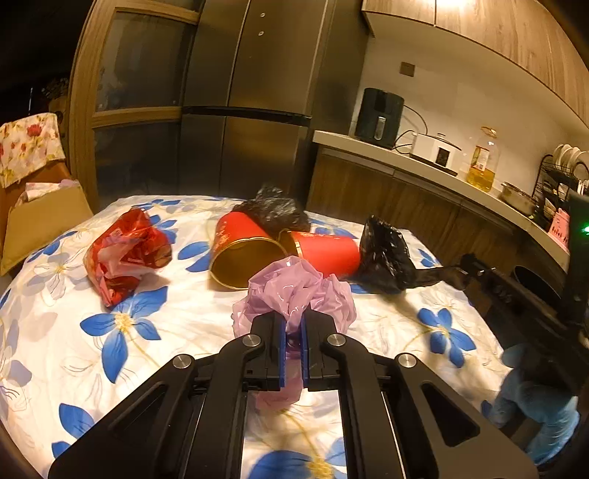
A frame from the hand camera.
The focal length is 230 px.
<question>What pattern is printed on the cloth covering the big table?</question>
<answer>It has blue flowers and leaves on a white background.</answer>
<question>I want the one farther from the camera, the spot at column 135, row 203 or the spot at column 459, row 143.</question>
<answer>the spot at column 459, row 143</answer>
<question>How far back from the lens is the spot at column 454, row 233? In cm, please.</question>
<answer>74.0 centimetres</answer>
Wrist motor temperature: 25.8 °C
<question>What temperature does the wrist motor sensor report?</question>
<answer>25.8 °C</answer>
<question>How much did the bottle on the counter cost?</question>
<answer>The photo can't show that.</answer>
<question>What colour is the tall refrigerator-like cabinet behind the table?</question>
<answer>Dark grey-brown</answer>
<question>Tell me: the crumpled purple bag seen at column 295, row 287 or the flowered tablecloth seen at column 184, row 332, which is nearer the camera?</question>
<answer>the crumpled purple bag</answer>
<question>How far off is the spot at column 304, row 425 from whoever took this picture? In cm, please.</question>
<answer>12.7 centimetres</answer>
